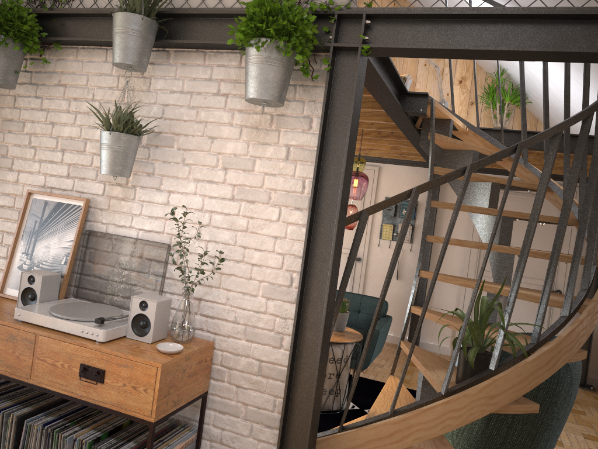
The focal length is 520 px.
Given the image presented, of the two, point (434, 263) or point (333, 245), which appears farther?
point (434, 263)

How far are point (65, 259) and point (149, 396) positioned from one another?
3.27 ft

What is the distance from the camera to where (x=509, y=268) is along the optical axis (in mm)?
3130

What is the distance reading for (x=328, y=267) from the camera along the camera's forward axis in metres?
2.25

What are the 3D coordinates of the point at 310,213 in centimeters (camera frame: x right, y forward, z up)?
(5, 223, -5)

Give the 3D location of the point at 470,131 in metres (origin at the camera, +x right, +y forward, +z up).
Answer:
(1.43, 4.33, 0.60)

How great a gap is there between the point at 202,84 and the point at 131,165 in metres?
0.52

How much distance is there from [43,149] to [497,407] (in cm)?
266

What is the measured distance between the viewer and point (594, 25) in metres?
1.95

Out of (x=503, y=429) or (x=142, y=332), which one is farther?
(x=503, y=429)

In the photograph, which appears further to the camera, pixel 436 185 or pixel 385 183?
pixel 385 183

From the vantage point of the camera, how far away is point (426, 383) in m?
2.75

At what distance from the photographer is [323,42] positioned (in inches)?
90.9

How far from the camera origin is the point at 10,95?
2970 mm

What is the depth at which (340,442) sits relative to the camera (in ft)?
7.71

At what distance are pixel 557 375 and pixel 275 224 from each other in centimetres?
217

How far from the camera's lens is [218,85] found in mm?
2522

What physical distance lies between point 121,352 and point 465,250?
5.32 meters

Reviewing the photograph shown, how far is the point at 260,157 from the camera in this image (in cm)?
243

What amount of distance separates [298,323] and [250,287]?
0.99 ft

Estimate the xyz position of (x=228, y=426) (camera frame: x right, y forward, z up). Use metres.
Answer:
(-0.33, 2.42, -1.05)

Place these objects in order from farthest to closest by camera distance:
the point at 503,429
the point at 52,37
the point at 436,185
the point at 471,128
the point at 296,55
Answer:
the point at 471,128 → the point at 503,429 → the point at 52,37 → the point at 436,185 → the point at 296,55

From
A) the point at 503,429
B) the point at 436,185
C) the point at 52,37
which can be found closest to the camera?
the point at 436,185
